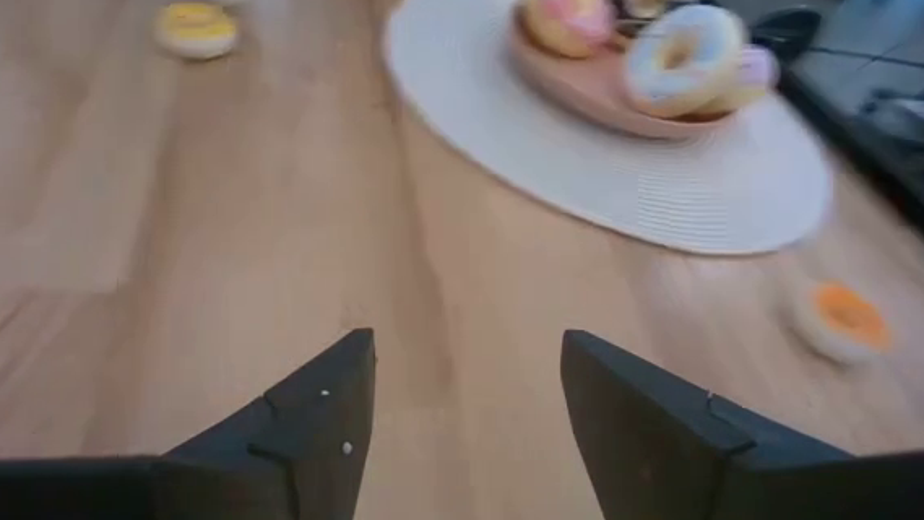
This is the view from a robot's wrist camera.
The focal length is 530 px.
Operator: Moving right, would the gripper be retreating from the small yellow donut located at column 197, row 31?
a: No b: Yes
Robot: b
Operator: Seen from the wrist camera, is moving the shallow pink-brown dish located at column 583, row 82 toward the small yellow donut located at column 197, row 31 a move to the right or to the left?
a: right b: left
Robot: b
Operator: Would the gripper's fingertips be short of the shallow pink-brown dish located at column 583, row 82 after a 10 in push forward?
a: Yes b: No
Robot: a
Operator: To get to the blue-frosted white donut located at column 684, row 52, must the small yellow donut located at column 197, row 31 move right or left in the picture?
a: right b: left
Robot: a
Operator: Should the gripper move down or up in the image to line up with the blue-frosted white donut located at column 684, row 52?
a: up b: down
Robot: a
